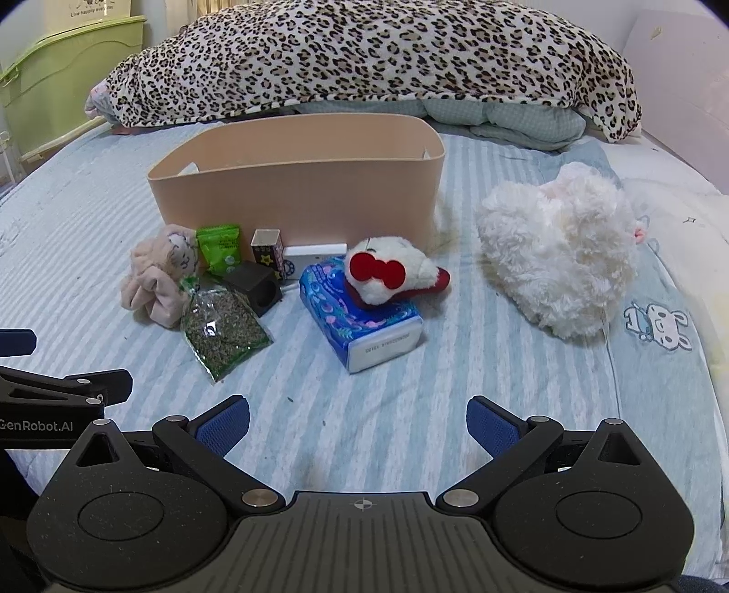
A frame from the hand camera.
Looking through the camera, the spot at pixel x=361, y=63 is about 0.559 metres away.
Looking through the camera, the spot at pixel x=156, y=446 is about 0.075 metres away.
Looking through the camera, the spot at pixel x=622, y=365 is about 0.253 metres away.
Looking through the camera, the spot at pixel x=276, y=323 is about 0.285 metres away.
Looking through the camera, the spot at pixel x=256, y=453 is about 0.208 metres away.
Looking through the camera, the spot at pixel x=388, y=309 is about 0.261 metres away.
